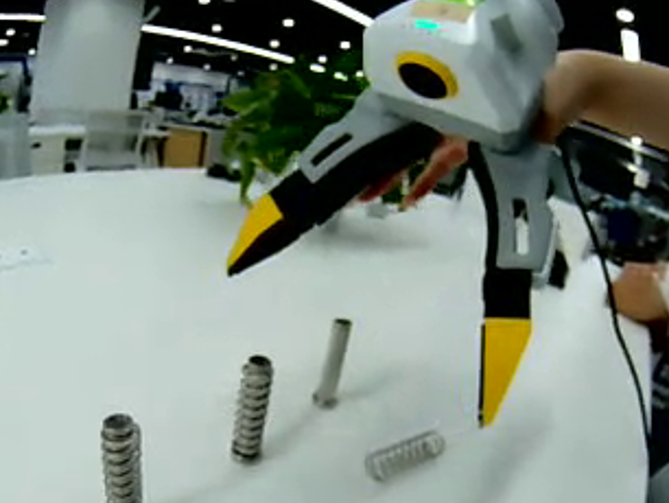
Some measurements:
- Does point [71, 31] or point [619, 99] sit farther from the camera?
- My answer is point [71, 31].
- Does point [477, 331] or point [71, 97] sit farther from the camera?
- My answer is point [71, 97].
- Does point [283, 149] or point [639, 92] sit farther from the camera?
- My answer is point [283, 149].
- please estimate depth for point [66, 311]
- Approximately 33.5 centimeters.
